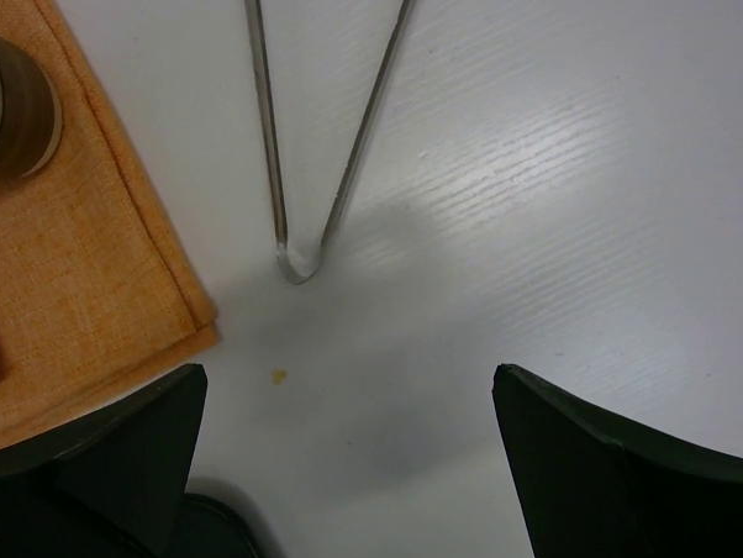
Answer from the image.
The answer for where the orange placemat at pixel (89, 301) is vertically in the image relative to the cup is down.
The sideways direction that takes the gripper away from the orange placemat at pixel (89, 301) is right.
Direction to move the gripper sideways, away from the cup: right.
